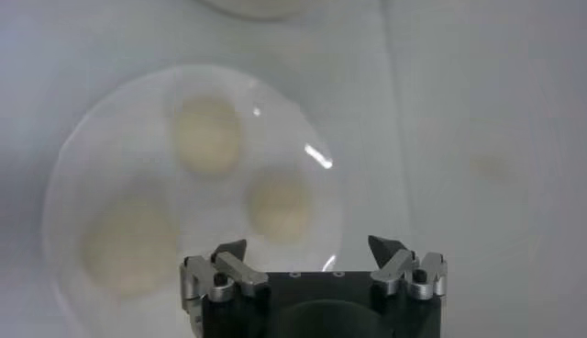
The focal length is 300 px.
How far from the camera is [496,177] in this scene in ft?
1.47

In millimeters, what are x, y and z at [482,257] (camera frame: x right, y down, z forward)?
(292, 129, 467)

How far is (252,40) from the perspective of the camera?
0.41m

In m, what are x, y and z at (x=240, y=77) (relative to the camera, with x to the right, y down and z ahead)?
(-0.072, -0.126, 0.392)

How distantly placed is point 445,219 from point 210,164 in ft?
1.30

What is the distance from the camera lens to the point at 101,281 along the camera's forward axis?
268mm

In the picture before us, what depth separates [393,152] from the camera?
571 millimetres

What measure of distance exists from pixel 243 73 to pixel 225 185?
0.15 metres

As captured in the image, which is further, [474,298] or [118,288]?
[474,298]

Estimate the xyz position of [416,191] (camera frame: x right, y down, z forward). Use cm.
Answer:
(21.9, 3.1, 54.7)

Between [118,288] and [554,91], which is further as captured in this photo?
[554,91]

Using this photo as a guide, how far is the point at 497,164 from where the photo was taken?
446 millimetres

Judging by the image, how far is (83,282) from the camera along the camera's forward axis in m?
0.26

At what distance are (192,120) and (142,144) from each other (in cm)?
5.8

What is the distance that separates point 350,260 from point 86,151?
1.206 feet

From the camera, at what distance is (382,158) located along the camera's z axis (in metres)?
0.55

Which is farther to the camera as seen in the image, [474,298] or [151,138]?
[474,298]

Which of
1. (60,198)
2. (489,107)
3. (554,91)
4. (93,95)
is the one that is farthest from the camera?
(489,107)

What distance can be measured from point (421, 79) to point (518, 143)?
0.19 m

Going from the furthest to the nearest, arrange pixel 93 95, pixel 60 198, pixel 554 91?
pixel 554 91 > pixel 93 95 > pixel 60 198

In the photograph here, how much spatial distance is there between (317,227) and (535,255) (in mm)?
305

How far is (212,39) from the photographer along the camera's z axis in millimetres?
375

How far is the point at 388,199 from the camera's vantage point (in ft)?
1.78
